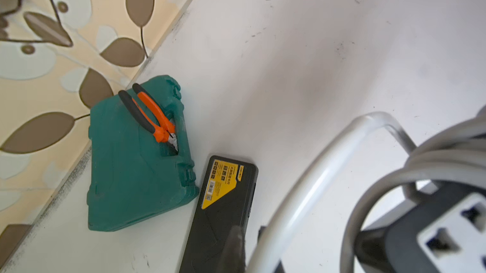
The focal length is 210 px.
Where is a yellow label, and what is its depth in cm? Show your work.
Location: (223, 182)
Opposite edges: (207, 183), (231, 190)
Span in pixels = √((231 − 207)² + (190 − 183)²) = 25 px
Real span ≈ 4.4 cm
Distance = focal length × real span ÷ span in pixels = 210 × 4.4 ÷ 25 = 37.0 cm
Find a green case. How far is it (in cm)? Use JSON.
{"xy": [142, 183], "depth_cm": 36.4}
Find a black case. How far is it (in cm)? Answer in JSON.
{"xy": [227, 214], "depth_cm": 34.4}
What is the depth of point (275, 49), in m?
0.456
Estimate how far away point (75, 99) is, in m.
0.453
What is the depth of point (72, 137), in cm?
47.6
